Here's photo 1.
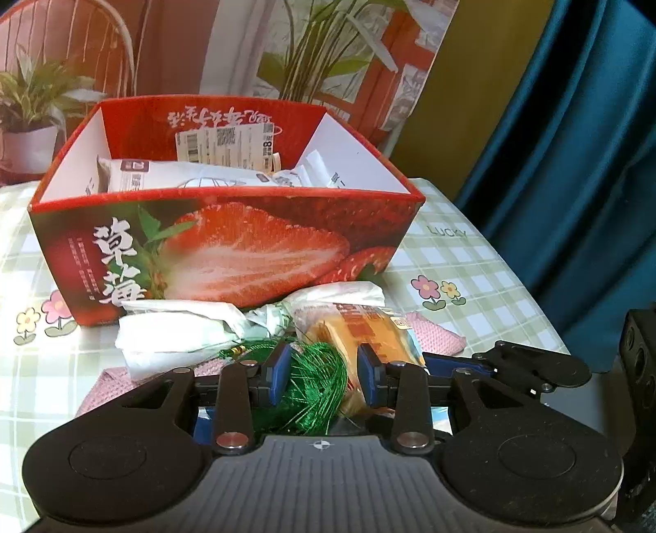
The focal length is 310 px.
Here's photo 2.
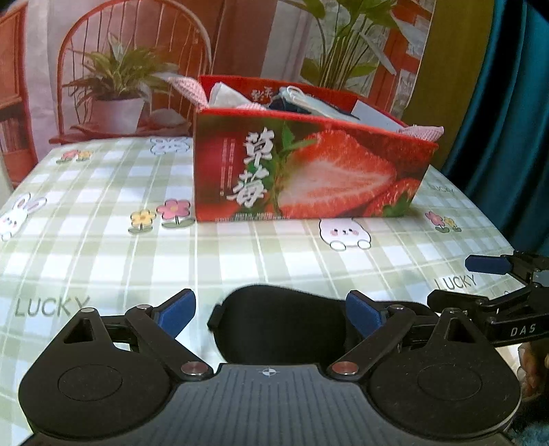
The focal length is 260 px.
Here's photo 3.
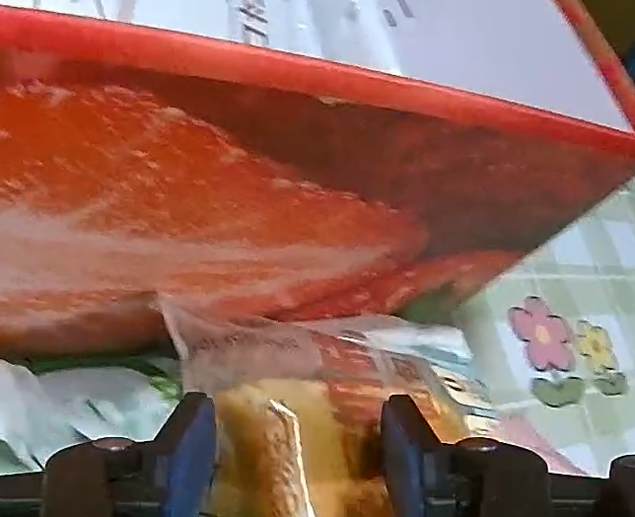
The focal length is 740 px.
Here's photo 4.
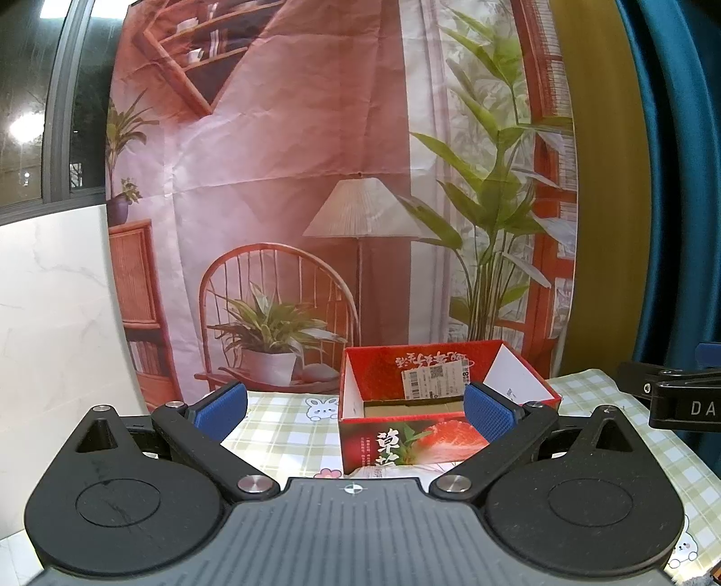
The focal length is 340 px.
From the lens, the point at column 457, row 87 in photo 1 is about 49.9cm away.
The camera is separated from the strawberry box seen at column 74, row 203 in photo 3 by 11.6cm.
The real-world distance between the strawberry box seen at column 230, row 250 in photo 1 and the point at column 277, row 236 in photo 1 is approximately 3.4cm.
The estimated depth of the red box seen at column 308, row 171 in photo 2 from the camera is 25.7cm.
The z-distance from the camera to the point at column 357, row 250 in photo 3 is 16.9cm.
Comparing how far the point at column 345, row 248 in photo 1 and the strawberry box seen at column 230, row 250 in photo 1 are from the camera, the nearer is the strawberry box seen at column 230, row 250 in photo 1.
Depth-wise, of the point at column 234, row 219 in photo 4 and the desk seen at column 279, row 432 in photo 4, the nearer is the desk seen at column 279, row 432 in photo 4.
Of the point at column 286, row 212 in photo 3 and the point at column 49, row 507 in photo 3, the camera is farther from the point at column 286, row 212 in photo 3.
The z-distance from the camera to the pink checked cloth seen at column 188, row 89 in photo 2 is 19.6cm.
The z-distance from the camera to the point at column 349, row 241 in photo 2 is 29.0cm.
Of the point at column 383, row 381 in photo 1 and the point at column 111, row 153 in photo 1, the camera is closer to the point at column 383, row 381 in photo 1.
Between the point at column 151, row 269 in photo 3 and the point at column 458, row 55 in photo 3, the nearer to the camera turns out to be the point at column 151, row 269 in photo 3.
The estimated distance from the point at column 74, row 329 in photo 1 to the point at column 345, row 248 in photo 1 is 24.1cm.
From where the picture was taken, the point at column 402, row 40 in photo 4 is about 54.0cm away.
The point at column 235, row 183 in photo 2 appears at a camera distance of 24.9cm.
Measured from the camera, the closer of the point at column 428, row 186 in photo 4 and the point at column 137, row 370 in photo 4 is the point at column 428, row 186 in photo 4.
